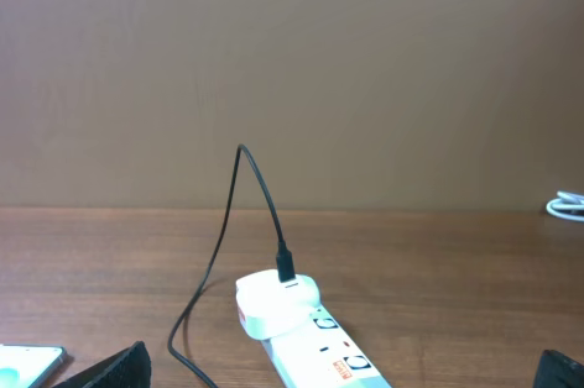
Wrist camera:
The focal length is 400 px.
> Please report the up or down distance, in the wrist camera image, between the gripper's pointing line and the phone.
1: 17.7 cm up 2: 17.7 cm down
2
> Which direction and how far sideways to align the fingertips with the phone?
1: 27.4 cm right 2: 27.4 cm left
2
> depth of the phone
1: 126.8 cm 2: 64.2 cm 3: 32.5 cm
3
